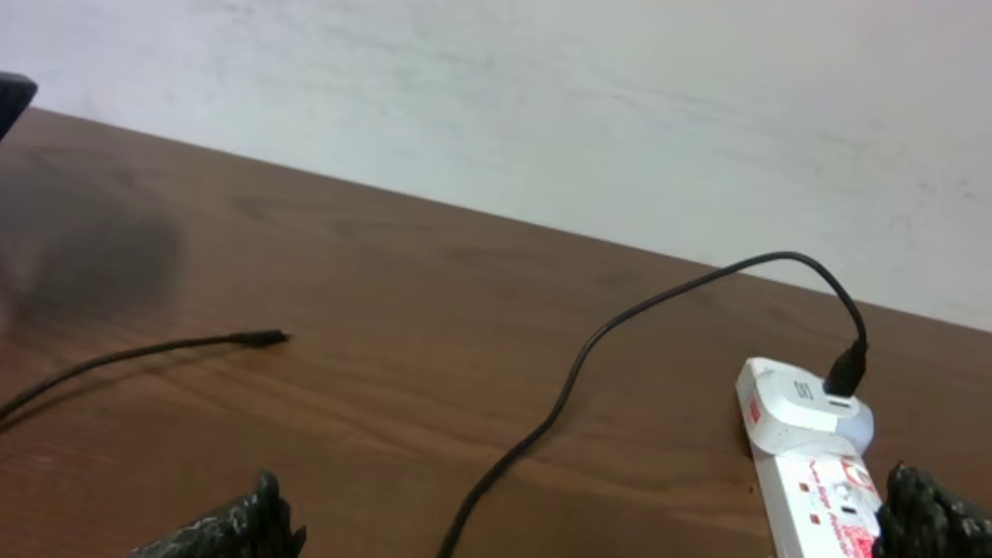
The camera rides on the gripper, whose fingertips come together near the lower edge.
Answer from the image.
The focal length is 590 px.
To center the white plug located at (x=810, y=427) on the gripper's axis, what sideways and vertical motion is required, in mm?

The in-plane displacement from the gripper axis to the white plug located at (x=810, y=427) amounts to 133mm right and 123mm down.

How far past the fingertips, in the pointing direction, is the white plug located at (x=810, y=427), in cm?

The approach-axis offset between the TCP and the white plug located at (x=810, y=427) is 21.3cm.

